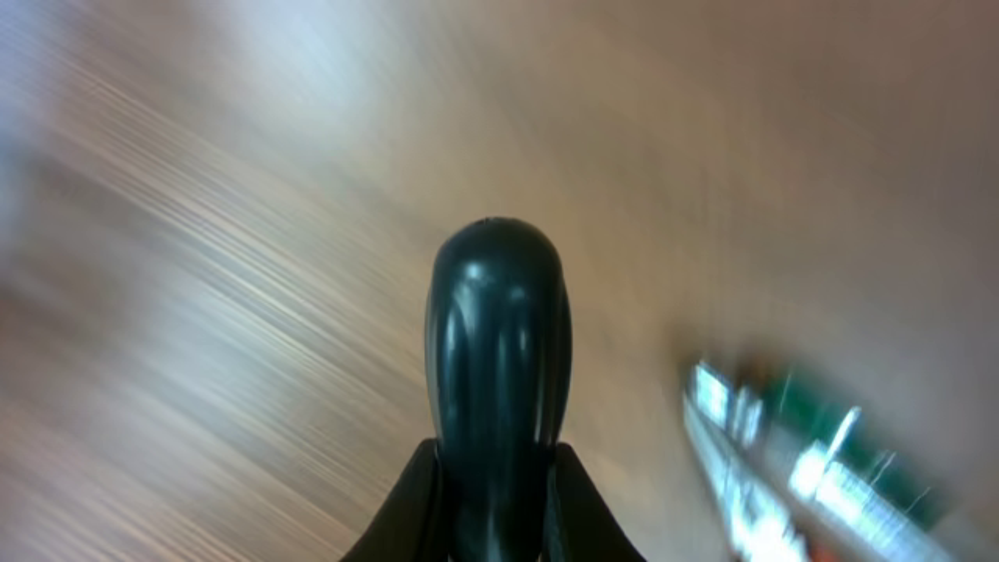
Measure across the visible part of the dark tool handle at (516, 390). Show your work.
Physical span ≈ 2.0 cm
Edge pixels: (430, 390), (567, 390)
Apparent span = 567 − 430 = 137 px
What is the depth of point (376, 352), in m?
0.200
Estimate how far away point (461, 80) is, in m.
0.175
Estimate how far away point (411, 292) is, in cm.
19.3
